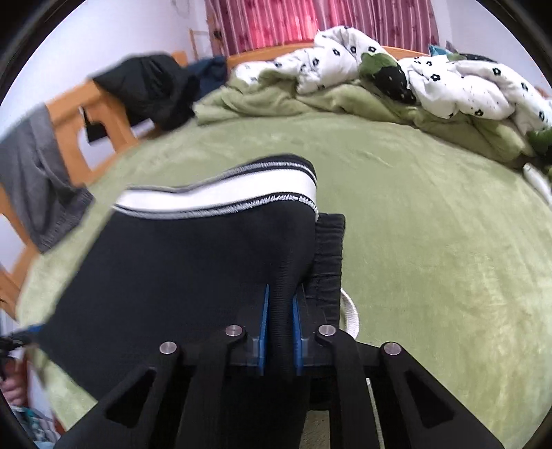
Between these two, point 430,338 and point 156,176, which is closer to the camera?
point 430,338

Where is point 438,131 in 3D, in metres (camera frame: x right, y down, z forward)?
(0.419, -0.275, 0.396)

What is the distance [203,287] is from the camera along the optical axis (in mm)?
143

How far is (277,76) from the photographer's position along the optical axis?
51.9 centimetres

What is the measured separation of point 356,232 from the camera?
0.224 m

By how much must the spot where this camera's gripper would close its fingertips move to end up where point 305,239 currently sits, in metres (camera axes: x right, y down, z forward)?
(0.015, -0.034, 0.008)

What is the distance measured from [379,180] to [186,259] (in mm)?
276

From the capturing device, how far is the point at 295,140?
1.393ft

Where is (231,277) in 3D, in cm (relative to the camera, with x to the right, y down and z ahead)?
(-3.3, 2.8, 14.1)

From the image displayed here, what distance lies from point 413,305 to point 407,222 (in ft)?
0.356

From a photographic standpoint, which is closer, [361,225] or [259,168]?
[259,168]

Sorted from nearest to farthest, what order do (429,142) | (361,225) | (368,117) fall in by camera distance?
(361,225) < (429,142) < (368,117)

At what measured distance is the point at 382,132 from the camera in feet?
1.379

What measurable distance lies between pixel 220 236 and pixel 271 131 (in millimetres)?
430

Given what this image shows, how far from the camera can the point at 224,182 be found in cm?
19.0

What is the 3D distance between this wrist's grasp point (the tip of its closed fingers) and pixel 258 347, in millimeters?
60

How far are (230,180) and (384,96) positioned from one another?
21.50 inches

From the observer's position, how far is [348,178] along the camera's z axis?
297mm

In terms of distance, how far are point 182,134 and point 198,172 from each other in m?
0.428

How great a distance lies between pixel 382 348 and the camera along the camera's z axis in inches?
2.51

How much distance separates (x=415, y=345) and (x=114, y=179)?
0.800 m

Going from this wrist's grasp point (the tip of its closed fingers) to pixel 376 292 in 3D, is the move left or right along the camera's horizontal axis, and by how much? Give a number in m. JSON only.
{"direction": "right", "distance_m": 0.085}

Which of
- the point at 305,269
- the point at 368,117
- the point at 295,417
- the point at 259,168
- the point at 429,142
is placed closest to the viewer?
the point at 295,417

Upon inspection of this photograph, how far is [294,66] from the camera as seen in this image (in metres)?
0.481

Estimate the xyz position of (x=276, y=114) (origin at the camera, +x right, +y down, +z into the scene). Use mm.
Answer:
(-10, -375, 586)

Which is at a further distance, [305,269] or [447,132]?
[447,132]

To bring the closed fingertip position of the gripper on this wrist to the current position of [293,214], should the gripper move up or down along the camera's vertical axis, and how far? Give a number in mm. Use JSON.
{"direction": "up", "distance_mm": 52}
